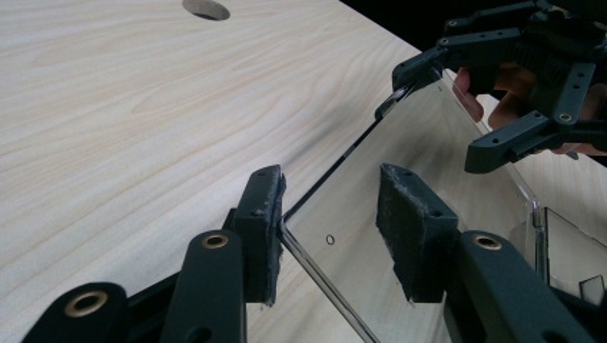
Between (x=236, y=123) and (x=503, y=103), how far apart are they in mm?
199

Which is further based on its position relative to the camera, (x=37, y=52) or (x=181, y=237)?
(x=37, y=52)

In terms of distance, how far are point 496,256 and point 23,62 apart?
11.01 inches

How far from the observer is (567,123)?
0.154 meters

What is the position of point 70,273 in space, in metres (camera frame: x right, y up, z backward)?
(-0.103, -0.045, -0.136)

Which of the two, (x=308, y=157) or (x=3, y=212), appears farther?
(x=308, y=157)

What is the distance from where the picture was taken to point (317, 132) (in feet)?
0.848

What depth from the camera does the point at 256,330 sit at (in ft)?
0.480

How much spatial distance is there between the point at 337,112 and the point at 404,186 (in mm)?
210

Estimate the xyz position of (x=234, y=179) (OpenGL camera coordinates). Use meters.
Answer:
(-0.045, -0.005, -0.199)

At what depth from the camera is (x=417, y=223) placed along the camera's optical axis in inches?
2.90

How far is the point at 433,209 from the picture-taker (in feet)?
0.240

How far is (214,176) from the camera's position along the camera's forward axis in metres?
0.195

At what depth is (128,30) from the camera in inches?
10.35

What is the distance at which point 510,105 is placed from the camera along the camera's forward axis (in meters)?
0.224

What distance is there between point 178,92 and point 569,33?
25.5cm

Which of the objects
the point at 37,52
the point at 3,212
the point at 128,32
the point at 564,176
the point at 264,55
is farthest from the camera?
the point at 564,176
